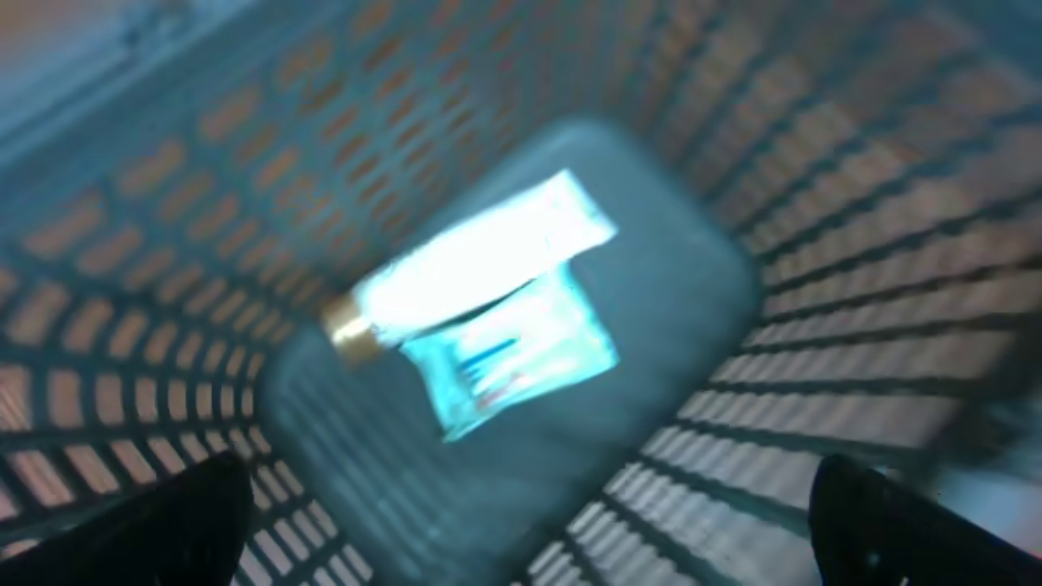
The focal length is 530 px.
Before I do anything, I need to know how wide the white tube at (x=547, y=225) is. [metres]
=> 0.061 meters
Could you tell me whether the teal packet at (x=533, y=347) would fit into a gap 0.09 meters wide? Reply YES or NO.
=> YES
What's the as-the-crow-flies distance from the white tube at (x=547, y=225) to the teal packet at (x=533, y=347) in metres?
=> 0.095 meters
What's your best estimate of how long the teal packet at (x=533, y=347) is in metres?
=> 0.133 meters
Please, the length of the white tube at (x=547, y=225) in metres?
=> 0.197 meters
